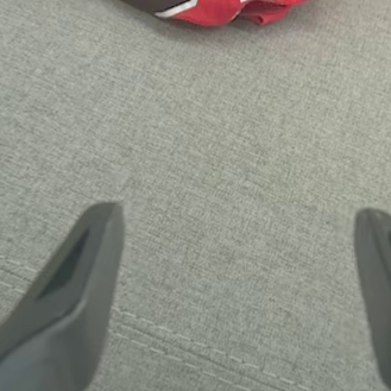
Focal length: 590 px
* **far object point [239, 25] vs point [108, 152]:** Point [239, 25]
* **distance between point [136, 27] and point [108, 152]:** 7 cm
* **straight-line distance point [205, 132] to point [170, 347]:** 9 cm
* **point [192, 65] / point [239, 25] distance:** 4 cm
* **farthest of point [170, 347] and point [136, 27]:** Point [136, 27]
